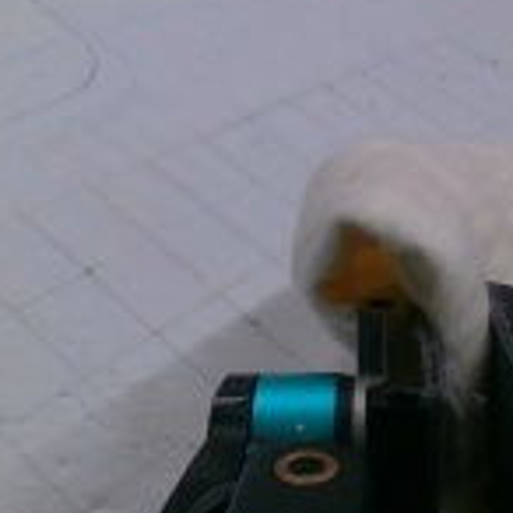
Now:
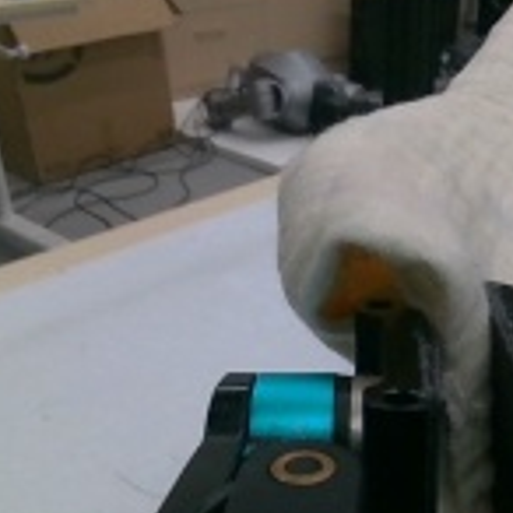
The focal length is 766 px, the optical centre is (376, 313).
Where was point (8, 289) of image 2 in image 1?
out of view
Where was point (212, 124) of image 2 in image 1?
out of view
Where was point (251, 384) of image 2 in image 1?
on the gripper
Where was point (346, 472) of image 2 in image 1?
on the gripper
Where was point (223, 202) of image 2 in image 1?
out of view
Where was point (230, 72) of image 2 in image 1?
out of view
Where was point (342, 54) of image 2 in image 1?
out of view
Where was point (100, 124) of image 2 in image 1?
out of view
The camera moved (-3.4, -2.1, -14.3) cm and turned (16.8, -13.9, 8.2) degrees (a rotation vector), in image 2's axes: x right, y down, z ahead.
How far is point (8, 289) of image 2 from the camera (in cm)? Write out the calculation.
Same point in image 1: out of view, so can't triangulate
Estimated depth: about 46.8 cm
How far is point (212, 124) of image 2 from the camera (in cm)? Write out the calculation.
Same point in image 1: out of view, so can't triangulate
Estimated depth: about 276.6 cm
